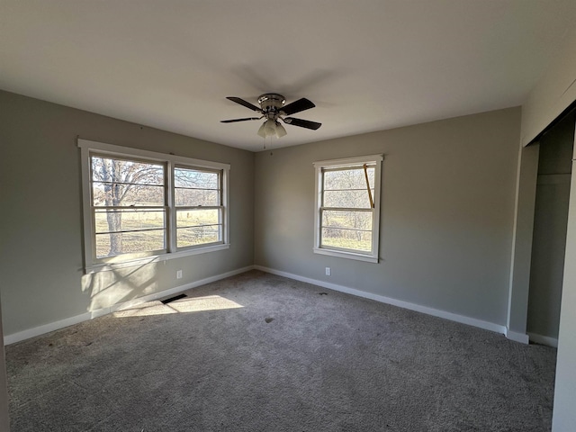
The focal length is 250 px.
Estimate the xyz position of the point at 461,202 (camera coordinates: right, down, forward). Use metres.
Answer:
(2.09, -0.17, 3.04)

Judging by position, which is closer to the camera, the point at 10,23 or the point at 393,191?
the point at 10,23

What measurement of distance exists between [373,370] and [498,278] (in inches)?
74.1

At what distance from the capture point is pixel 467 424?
5.55ft

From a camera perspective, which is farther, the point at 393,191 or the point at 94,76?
the point at 393,191

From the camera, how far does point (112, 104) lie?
2.77 meters

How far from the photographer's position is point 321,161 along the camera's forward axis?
4.19 m

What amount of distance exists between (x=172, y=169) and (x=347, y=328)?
3.27m

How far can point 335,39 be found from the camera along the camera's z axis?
5.46 feet

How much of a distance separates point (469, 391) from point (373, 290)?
182 cm

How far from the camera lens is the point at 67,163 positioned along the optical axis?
2850 mm

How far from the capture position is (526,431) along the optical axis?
164 cm

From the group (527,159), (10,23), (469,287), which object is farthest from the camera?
(469,287)

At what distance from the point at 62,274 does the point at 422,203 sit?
4435 millimetres

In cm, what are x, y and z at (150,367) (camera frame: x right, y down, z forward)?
(-121, 134, 222)

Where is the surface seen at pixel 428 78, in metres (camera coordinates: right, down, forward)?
(1.19, -1.16, 2.13)

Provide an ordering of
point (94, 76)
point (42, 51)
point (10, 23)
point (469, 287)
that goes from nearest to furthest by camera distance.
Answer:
point (10, 23)
point (42, 51)
point (94, 76)
point (469, 287)

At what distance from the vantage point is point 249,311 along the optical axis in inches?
130

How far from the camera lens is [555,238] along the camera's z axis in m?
2.58

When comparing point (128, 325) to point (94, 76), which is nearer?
point (94, 76)

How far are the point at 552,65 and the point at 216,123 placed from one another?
3277 millimetres

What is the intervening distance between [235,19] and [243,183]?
3572 mm

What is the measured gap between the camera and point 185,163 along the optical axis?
13.0ft
